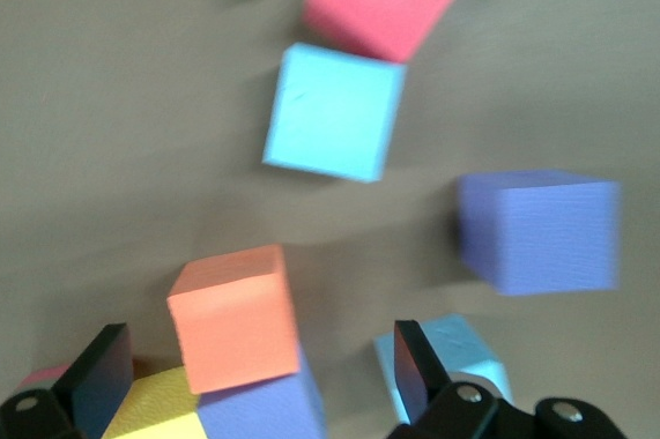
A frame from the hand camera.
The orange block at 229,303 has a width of 0.06 m.
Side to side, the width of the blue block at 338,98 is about 0.06 m.
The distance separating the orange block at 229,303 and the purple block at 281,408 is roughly 0.07 m.
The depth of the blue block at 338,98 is 0.23 m.
